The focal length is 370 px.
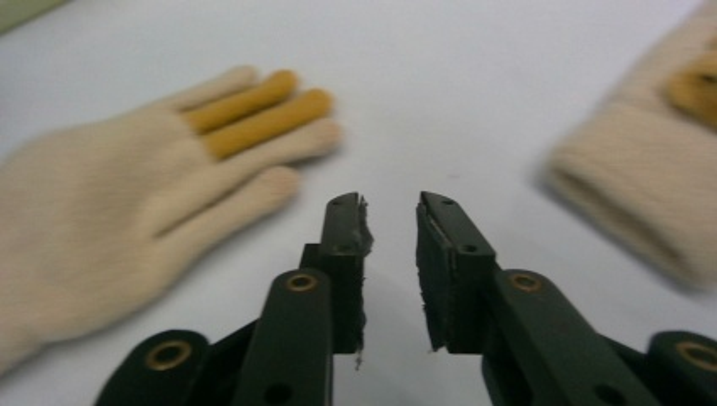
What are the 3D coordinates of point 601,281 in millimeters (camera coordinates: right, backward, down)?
(92, -138, 30)

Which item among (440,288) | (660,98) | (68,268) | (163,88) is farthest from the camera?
(163,88)

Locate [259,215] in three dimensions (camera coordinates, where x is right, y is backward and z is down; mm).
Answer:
(-43, -162, 6)

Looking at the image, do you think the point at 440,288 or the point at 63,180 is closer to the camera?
the point at 440,288

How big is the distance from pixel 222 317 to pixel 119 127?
0.10 meters

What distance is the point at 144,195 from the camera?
0.505 ft

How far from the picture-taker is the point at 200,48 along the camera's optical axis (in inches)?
9.39

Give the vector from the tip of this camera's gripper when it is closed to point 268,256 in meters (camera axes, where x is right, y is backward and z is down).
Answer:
(-0.046, -0.042, 0.016)

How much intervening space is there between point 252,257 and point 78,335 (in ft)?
0.22

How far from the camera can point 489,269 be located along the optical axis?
7.3 cm

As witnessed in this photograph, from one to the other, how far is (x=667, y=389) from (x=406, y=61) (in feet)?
0.64

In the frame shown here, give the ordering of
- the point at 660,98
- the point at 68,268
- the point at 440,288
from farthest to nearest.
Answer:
the point at 660,98 > the point at 68,268 > the point at 440,288

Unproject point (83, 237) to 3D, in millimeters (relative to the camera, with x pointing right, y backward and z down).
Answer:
(-105, -140, 13)

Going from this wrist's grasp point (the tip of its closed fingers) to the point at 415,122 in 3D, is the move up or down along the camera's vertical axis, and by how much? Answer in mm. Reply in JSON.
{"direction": "up", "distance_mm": 48}

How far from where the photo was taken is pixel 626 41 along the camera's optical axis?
8.24 inches

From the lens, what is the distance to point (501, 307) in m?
0.07

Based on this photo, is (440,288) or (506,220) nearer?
(440,288)

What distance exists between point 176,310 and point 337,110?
12.2 cm

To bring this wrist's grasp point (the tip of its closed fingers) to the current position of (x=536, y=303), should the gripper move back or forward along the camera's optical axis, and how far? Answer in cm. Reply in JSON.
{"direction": "back", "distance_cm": 4.9}

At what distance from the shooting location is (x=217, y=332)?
139mm

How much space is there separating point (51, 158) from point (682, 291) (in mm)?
249

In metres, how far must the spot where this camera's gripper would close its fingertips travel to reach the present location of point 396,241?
0.04

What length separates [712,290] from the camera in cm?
13.2

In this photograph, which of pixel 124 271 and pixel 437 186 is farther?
pixel 437 186

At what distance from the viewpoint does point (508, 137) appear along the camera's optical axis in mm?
178

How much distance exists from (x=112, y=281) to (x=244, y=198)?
0.06 m

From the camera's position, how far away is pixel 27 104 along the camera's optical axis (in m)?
0.22
